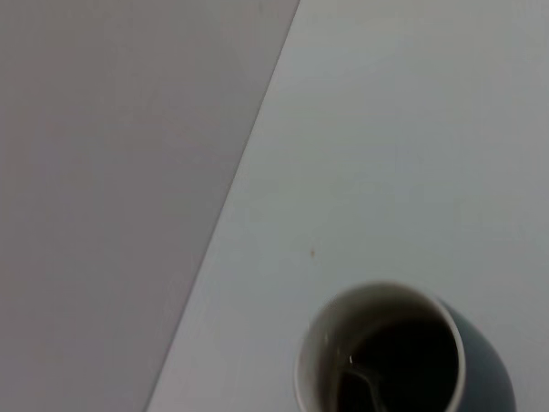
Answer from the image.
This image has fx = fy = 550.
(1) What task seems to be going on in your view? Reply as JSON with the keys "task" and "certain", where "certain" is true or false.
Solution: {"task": "possibly stirring or handling a dark drink, but no action is clearly shown", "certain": false}
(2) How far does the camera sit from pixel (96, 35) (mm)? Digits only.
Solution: 374
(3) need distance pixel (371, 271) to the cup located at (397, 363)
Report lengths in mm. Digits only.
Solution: 74
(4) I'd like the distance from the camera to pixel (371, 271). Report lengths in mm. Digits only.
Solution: 367
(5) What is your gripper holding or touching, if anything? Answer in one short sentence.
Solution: No gripper fingers are clearly visible, so I can't see it holding or touching anything.
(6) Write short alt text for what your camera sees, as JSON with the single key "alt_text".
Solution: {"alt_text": "A cup with dark contents and what looks like a utensil inside, near the bottom edge of a dim view of a plain pale surface"}
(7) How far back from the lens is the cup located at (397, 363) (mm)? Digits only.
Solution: 306
